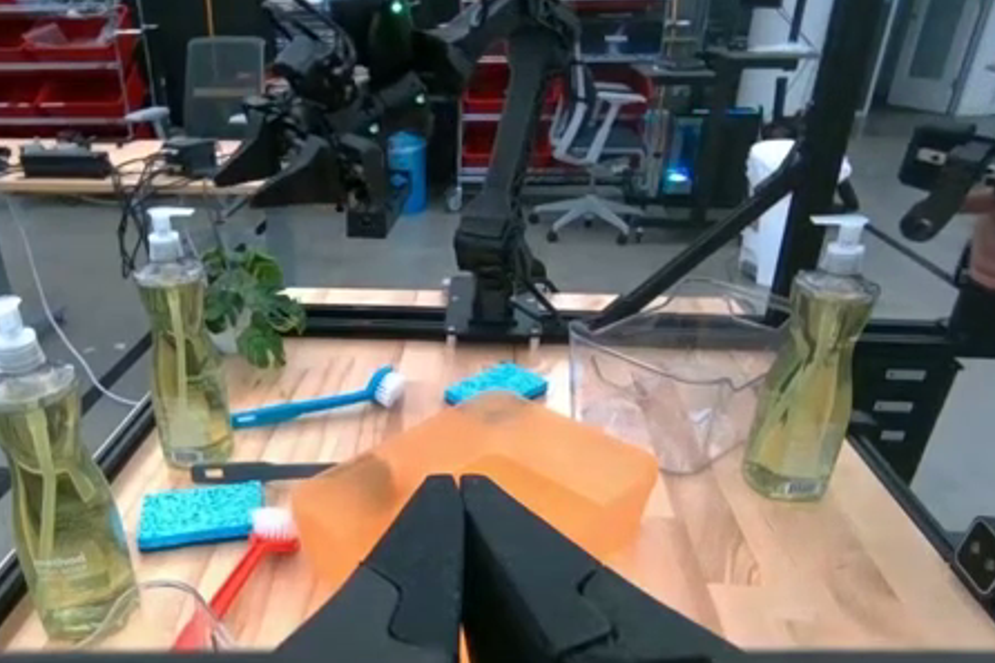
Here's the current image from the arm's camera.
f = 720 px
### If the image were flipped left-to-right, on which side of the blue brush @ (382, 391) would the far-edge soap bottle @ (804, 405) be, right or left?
left

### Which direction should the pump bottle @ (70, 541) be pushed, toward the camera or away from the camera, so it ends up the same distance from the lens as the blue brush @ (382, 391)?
away from the camera

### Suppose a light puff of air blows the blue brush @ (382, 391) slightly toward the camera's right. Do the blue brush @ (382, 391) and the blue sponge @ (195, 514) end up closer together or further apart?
further apart

